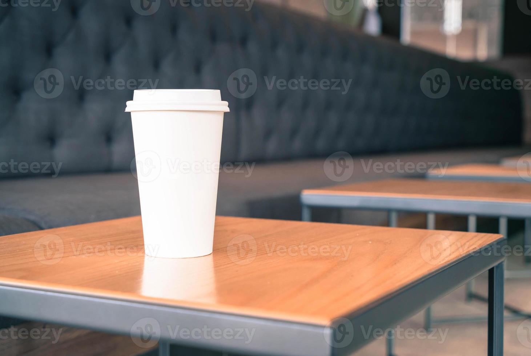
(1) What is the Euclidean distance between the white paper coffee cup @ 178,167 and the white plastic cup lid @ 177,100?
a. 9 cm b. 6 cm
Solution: b
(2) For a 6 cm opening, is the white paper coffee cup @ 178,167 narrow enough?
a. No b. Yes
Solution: a
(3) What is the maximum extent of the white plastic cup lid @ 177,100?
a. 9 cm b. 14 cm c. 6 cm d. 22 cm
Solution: a
